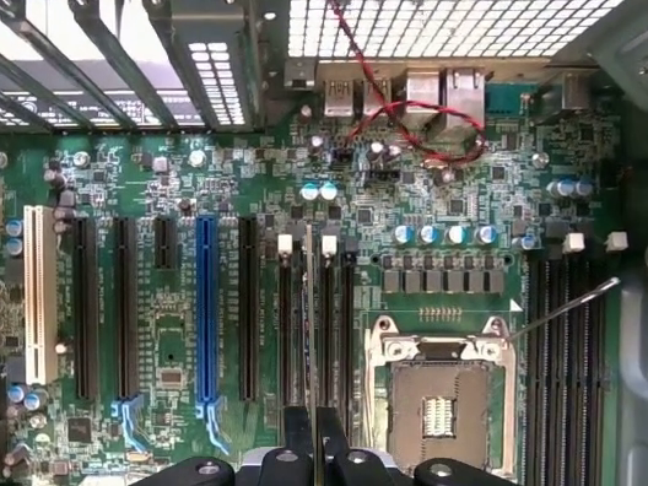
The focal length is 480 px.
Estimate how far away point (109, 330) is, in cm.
24.4
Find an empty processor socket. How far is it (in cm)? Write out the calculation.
Position in the image: (441, 410)
Endpoints: (392, 417), (487, 419)
Apparent span = sqrt((487 - 392)^2 + (419 - 417)^2) = 95 px
Actual span: about 4.8 cm
Depth = focal length * actual span / apparent span = 480 * 4.8 / 95 = 24.3 cm
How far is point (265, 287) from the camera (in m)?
0.243
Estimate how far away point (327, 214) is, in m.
0.241
